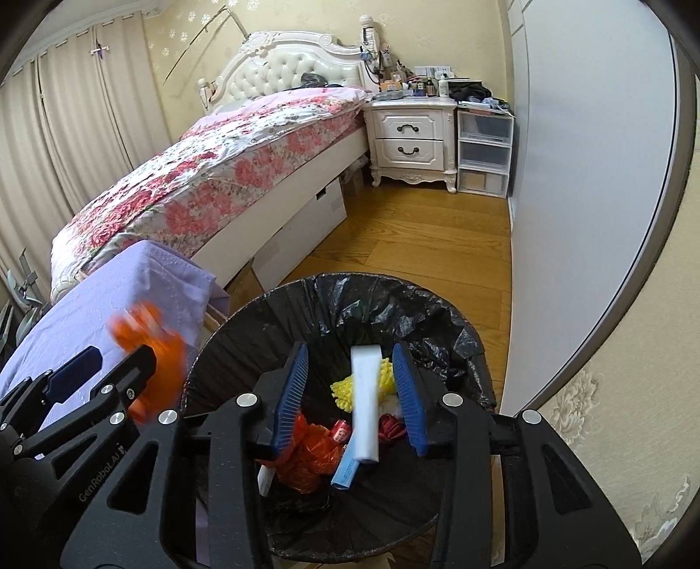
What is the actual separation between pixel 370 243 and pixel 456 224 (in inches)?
18.12

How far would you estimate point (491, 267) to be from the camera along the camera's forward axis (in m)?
1.031

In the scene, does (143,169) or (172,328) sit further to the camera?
(143,169)

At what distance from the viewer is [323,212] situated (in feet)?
4.219

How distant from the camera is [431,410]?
73 mm

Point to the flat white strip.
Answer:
(365, 403)

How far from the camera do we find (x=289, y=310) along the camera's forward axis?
290 millimetres

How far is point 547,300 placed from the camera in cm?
47.1

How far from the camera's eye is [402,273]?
1100 mm

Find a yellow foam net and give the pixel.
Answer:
(344, 390)

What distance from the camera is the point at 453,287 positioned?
0.997 meters

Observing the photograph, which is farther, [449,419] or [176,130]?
[176,130]

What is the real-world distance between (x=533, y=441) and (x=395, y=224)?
1.356 meters

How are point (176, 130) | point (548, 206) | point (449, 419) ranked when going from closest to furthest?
point (449, 419) < point (548, 206) < point (176, 130)

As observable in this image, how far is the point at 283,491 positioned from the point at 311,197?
1.148 meters

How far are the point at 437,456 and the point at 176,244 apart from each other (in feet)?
2.547

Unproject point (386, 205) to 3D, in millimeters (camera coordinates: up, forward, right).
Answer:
(444, 1505, 203)

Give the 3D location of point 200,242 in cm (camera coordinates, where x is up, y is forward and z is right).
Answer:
(11.8, 70.6, -44.7)

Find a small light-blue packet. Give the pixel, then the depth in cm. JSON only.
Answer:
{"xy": [346, 468], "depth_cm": 21.1}

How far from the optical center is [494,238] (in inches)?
45.58
